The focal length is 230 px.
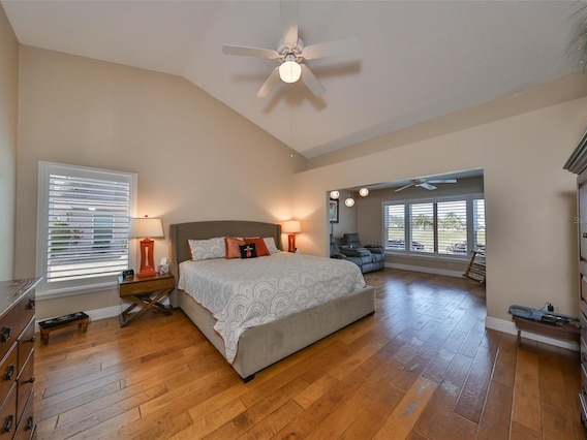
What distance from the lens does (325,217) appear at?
16.4 ft

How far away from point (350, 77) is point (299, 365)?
358cm

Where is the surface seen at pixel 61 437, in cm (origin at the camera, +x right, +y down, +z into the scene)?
(-144, 135, 135)

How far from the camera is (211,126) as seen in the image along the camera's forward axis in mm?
4147

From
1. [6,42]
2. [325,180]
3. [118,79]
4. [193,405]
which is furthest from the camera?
[325,180]

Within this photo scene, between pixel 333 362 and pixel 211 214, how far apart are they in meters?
3.05

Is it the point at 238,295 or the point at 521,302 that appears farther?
the point at 521,302

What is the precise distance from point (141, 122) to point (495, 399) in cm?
496

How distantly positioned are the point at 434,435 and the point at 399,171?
10.4ft

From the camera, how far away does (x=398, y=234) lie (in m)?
6.90

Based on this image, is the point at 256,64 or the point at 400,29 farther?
the point at 256,64

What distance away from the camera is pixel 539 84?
9.60 feet

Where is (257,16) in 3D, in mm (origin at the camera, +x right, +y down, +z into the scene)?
(-427, -2359, 2670)

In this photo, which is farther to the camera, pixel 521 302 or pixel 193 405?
pixel 521 302

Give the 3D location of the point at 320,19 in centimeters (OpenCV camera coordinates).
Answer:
(29, -226, 264)

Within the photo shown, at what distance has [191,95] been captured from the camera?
390 cm

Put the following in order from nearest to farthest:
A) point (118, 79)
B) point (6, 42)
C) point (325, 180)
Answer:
point (6, 42), point (118, 79), point (325, 180)

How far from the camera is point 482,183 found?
5528 mm

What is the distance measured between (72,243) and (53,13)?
2.55 metres

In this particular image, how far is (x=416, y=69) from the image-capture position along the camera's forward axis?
2995mm

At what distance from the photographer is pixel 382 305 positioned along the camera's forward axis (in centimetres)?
373

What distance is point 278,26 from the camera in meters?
2.76

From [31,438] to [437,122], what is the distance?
17.1 feet
